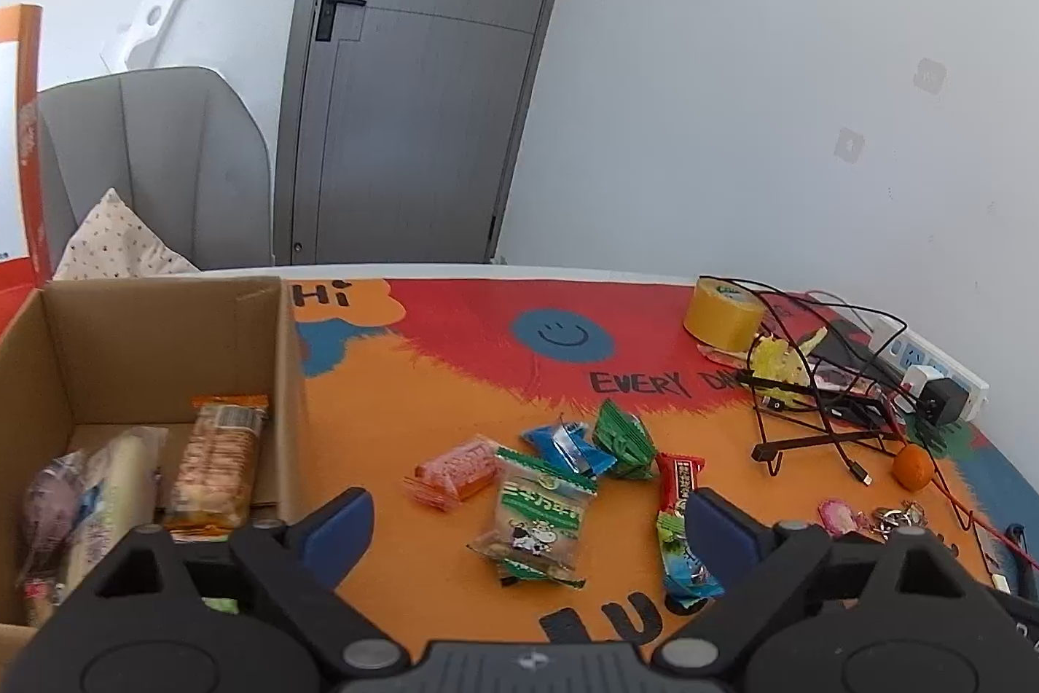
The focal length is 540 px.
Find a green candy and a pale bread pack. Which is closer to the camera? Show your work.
Green candy: pixel (625, 443), depth ~ 32.0 cm
Pale bread pack: pixel (111, 505), depth ~ 17.4 cm
Depths: 17.4 < 32.0
Closer to the camera: pale bread pack
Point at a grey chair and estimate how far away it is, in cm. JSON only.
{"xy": [159, 170], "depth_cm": 67.9}
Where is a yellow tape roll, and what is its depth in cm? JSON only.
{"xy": [727, 315], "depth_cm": 51.4}
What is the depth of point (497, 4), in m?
1.558
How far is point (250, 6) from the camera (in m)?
1.246
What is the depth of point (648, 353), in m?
0.491
